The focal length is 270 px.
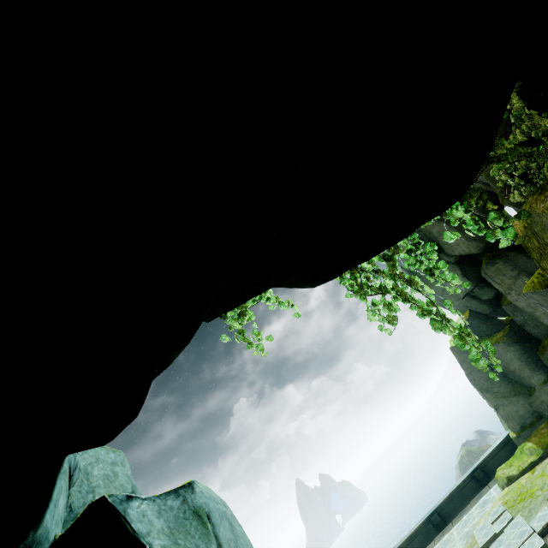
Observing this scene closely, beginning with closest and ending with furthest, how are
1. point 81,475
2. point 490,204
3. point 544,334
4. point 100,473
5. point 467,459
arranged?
1. point 81,475
2. point 100,473
3. point 490,204
4. point 544,334
5. point 467,459

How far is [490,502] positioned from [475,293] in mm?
11011

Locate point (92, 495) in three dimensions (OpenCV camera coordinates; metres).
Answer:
(-1.72, 2.10, 2.60)

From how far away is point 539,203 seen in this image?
407cm

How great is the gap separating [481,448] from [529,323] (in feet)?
145

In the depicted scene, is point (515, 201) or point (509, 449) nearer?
point (515, 201)

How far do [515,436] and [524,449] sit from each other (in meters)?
2.47

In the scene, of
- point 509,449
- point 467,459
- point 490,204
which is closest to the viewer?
point 490,204

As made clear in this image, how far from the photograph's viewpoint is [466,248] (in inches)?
586

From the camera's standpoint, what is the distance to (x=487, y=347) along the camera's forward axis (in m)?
3.82

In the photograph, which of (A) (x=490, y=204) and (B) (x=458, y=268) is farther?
(B) (x=458, y=268)

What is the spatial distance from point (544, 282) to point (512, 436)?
15750 millimetres

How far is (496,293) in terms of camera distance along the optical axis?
52.5ft

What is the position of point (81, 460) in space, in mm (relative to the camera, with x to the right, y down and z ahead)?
(-1979, 1917, 2820)

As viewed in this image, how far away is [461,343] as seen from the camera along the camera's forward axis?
3893 mm

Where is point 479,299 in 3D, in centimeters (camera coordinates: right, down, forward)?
(1291, 158, 1717)

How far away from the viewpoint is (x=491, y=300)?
16.9 metres

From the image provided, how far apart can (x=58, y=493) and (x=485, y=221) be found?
17893 mm

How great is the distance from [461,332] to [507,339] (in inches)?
612

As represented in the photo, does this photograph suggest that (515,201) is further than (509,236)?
Yes

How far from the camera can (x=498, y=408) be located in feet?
50.5

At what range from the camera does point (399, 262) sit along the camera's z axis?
19797 mm

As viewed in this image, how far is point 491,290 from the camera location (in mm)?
16078
